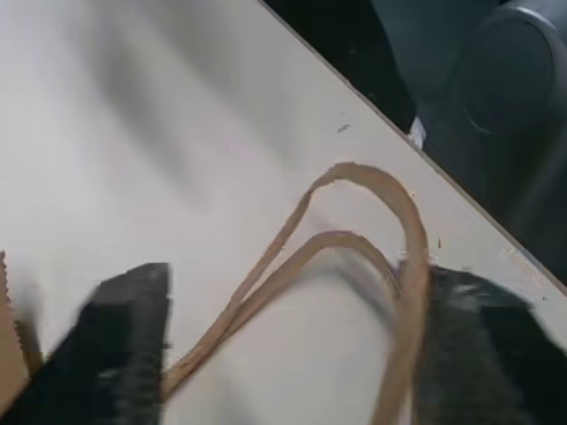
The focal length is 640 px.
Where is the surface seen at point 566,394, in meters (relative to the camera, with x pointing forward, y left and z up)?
(0.070, -0.030, -0.019)

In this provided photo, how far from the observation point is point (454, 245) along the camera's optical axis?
132 mm

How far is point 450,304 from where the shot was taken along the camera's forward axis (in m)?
0.09

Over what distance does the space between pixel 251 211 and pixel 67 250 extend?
0.193ft

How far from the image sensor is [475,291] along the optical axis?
89 mm

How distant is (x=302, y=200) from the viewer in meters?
0.16

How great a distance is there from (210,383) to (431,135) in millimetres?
288

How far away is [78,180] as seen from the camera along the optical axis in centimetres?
20.1

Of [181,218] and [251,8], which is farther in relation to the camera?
[251,8]

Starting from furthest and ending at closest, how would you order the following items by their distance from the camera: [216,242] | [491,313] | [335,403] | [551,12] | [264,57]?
[551,12], [264,57], [216,242], [335,403], [491,313]

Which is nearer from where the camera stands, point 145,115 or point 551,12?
point 145,115

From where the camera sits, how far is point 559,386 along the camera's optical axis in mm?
71

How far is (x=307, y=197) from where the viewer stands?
15.7cm

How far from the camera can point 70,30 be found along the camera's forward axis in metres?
0.26

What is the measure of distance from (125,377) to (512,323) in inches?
1.82

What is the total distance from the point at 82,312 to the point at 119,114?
14.2cm

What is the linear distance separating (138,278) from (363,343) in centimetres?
5.3

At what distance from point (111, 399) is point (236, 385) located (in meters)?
0.07

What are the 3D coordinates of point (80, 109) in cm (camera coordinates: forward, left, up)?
(22.6, 7.3, 3.7)

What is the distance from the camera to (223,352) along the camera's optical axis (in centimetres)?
13.9

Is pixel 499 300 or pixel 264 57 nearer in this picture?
pixel 499 300

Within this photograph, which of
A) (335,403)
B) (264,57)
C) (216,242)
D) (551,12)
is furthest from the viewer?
(551,12)

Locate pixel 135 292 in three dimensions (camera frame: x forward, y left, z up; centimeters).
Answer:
(8.9, 2.1, -1.1)
